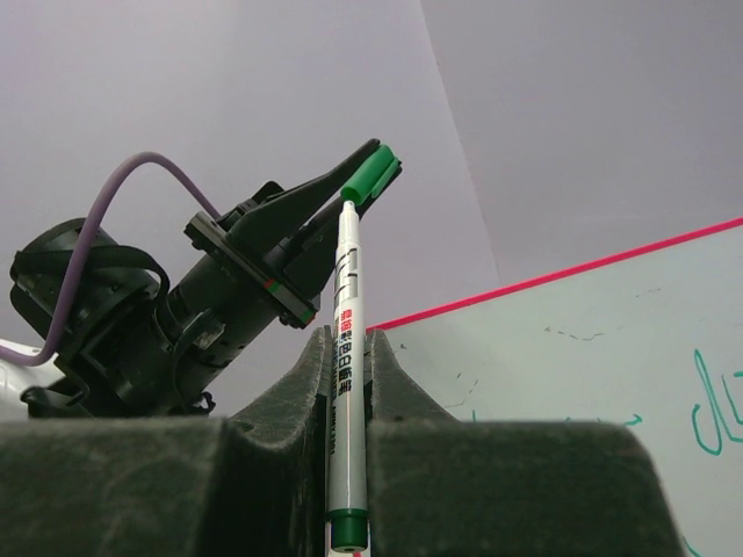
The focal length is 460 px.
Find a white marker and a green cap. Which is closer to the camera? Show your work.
White marker: pixel (346, 443), depth ≈ 10.1 cm
Green cap: pixel (375, 173), depth ≈ 20.7 cm
Comparison: 10.1 < 20.7
Closer to the camera: white marker
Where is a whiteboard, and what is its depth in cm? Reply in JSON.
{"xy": [628, 339], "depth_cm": 33.3}
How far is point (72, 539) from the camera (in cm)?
3.0
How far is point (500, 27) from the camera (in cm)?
69.8
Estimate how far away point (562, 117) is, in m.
0.666
